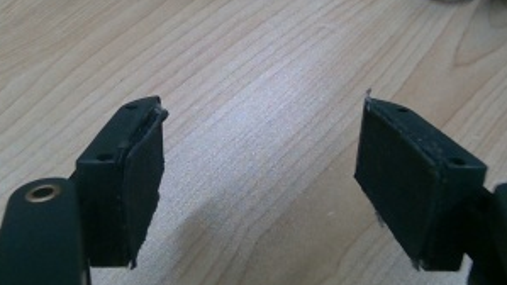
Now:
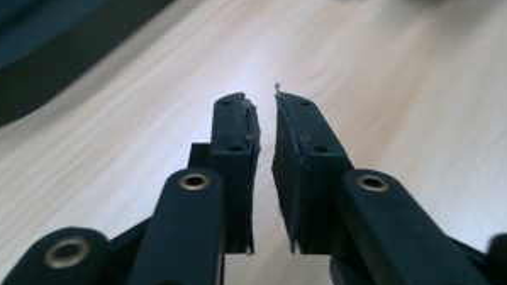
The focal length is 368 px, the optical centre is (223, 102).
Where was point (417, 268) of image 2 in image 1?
on the gripper
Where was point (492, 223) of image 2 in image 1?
out of view
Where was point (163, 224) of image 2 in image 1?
on the gripper
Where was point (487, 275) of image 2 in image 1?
on the gripper
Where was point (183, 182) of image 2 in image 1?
on the gripper
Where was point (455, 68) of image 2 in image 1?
out of view
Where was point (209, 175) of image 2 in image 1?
on the gripper
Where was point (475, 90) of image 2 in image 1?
out of view
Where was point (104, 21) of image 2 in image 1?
out of view
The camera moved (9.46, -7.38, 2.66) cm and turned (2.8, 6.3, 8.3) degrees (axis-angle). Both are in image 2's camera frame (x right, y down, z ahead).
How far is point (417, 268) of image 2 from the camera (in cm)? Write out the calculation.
Match in image 1: it moves with the camera, so can't triangulate
Depth by eye ≈ 5.0 cm
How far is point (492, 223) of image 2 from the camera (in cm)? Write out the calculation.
Match in image 1: out of view, so can't triangulate
Depth by eye ≈ 13.1 cm
